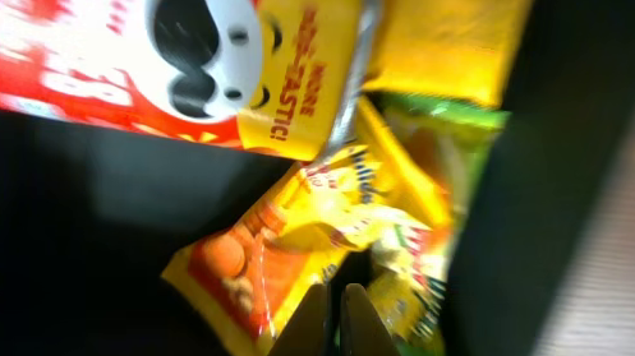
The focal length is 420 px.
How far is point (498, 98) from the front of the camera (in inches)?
7.40

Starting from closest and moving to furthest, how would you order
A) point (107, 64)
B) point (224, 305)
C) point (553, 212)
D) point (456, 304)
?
point (107, 64) → point (553, 212) → point (224, 305) → point (456, 304)

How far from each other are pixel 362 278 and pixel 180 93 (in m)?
0.14

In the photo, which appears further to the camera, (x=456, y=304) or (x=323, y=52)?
(x=456, y=304)

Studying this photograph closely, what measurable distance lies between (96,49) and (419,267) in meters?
0.14

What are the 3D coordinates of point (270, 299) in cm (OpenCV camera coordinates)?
(-1.8, 4.6, 16.0)

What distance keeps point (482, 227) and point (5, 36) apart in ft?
0.59

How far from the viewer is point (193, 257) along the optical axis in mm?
178

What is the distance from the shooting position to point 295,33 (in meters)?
0.10

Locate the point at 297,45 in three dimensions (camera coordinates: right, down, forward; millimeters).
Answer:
(-5, -34, 105)

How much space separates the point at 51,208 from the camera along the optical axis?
17.4 cm

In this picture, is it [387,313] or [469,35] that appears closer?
[469,35]

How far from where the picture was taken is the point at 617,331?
0.895 feet

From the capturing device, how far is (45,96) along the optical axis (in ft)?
0.34

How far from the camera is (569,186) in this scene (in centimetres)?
14.4

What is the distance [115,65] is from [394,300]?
14.6cm

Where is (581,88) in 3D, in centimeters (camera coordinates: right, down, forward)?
(9.5, -3.2, 14.3)

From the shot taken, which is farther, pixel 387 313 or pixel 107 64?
pixel 387 313

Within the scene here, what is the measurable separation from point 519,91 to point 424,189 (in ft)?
0.21

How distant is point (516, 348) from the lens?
156 mm

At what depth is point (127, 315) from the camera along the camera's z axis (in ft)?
0.59

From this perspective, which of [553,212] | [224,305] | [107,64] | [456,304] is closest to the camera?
[107,64]

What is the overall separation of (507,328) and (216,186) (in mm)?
133
